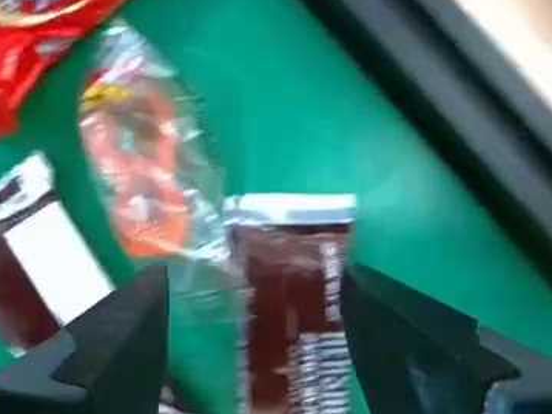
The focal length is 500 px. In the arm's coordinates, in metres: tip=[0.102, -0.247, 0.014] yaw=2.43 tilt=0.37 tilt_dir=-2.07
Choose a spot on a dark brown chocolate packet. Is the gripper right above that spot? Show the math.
Dark brown chocolate packet: at (289, 227)
Going straight down, the gripper lands at: (263, 273)
Offset right in the image ≈ 0.006 m
Offset up in the image ≈ 0.011 m
Image right, in the arm's axes = (cos(yaw), sin(yaw)) = (cos(2.43), sin(2.43)) = (-0.757, 0.653)
Image up, in the arm's axes = (-sin(yaw), cos(yaw)) = (-0.653, -0.757)
Move = offset right × image right + offset up × image up = 0.006 × (-0.757, 0.653) + 0.011 × (-0.653, -0.757) = (-0.012, -0.004) m
Goal = tip + move = (0.102, -0.247) + (-0.012, -0.004) = (0.090, -0.251) m
Distance to move = √((-0.012)² + (-0.004)²) = 0.013 m
Lined up (within 0.02 m)? 0.013 < 0.02, so yes
